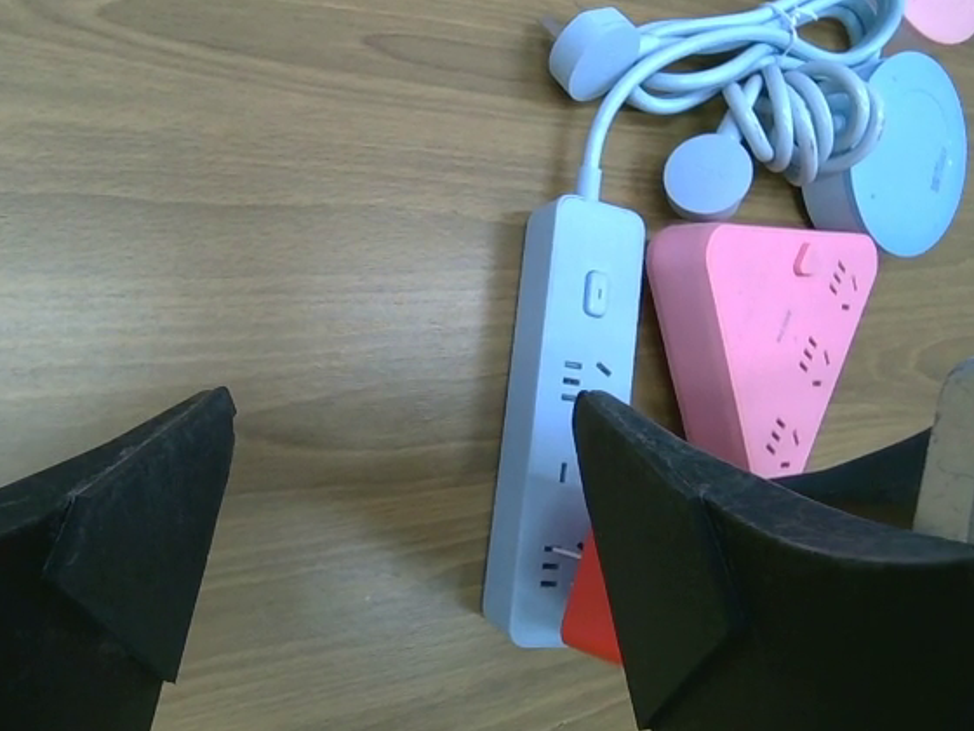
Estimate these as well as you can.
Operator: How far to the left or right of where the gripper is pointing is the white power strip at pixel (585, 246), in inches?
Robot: right: 2.7 in
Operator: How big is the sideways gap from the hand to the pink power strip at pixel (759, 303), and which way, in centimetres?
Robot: right: 14.4 cm
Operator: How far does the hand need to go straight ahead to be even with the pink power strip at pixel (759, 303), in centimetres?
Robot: 10.4 cm
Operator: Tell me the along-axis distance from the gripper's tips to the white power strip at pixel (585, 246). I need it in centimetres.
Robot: 11.3 cm
